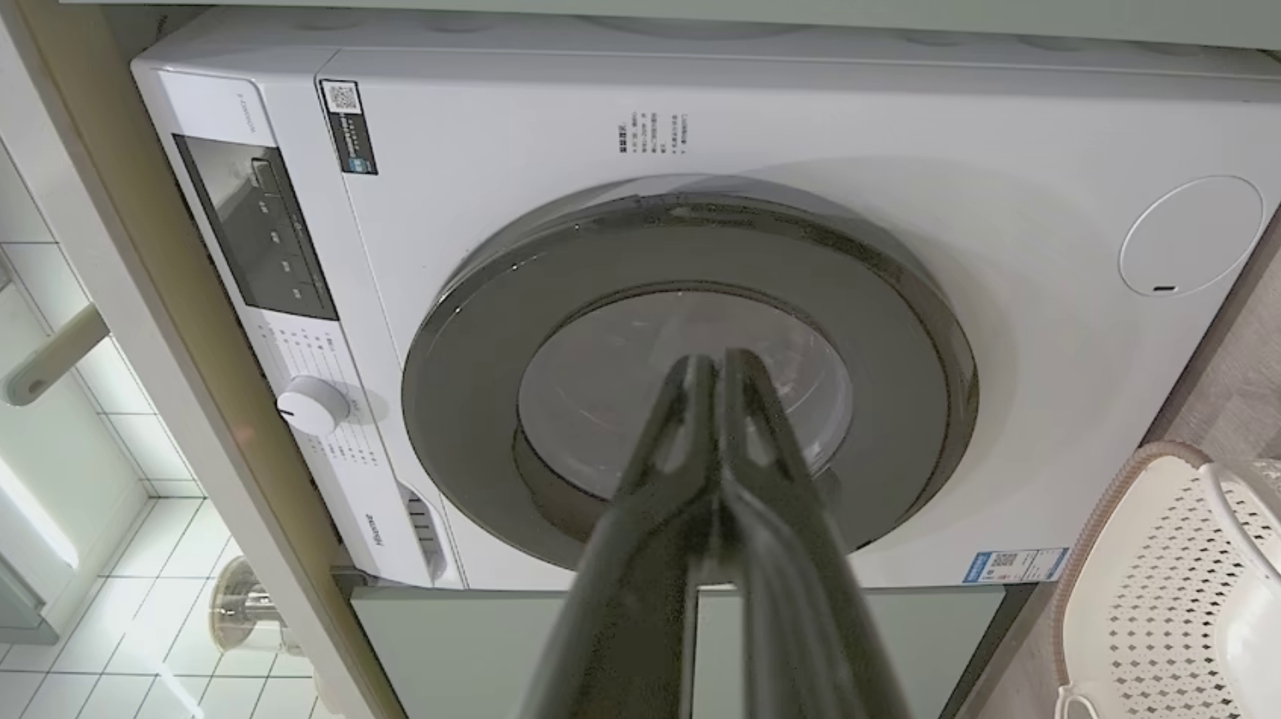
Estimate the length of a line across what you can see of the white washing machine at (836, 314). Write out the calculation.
Physical size: about 82.5 cm
Edge pixels: (230, 292), (1206, 328)
Size in pixels = sqrt((1206 - 230)^2 + (328 - 292)^2) = 977 px
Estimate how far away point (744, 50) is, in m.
0.49
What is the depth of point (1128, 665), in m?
0.62
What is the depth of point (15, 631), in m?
1.26
